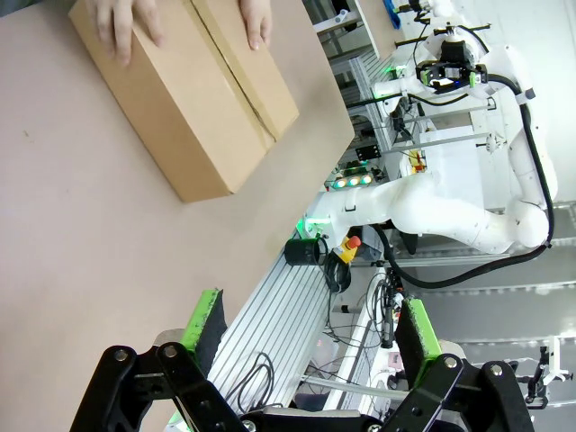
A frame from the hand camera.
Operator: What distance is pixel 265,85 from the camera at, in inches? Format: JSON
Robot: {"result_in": 19.8}
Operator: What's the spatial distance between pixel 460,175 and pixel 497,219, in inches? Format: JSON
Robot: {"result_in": 53.7}
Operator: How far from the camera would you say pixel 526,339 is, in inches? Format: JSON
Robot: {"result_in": 82.2}
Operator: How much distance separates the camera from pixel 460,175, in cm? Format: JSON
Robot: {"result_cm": 188.4}
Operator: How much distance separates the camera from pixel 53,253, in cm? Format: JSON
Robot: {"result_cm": 31.5}
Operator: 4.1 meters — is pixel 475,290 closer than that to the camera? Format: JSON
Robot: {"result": true}
